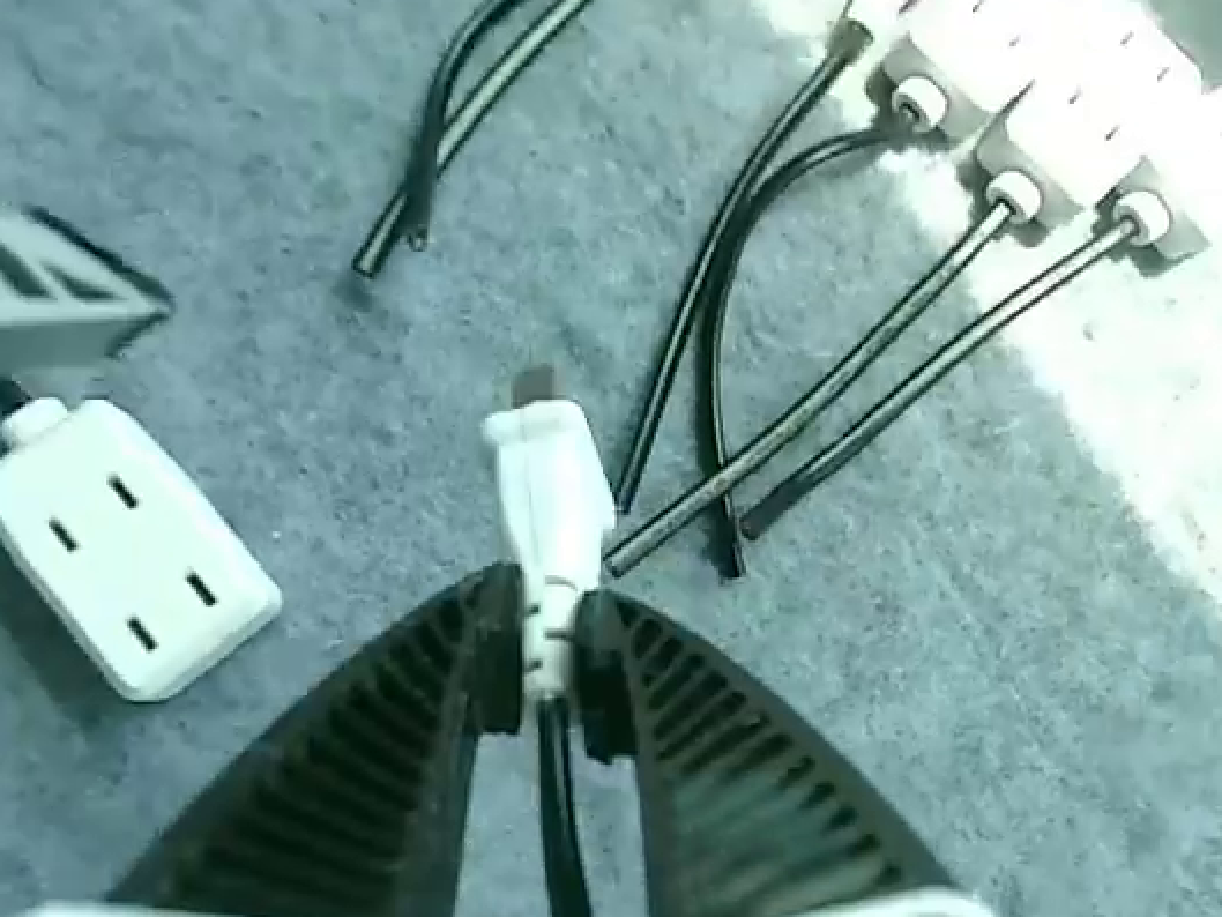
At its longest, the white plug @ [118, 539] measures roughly 58 mm.
